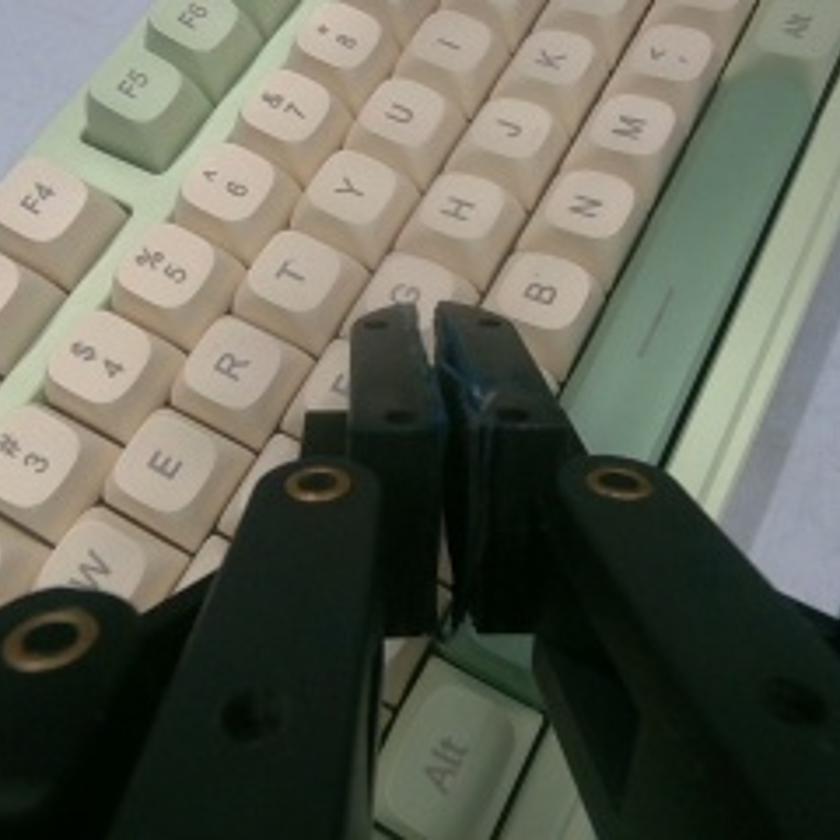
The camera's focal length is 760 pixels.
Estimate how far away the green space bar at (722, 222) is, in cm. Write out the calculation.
Real span ≈ 1.8 cm
Endpoints: (662, 196), (761, 240)
Apparent span = √((761 − 662)² + (240 − 196)²) = 108 px
Distance from the camera = focal length × real span / apparent span = 760 × 1.8 / 108 = 12.7 cm
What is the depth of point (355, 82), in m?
0.14
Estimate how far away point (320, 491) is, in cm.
7.4
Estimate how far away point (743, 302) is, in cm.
12.5
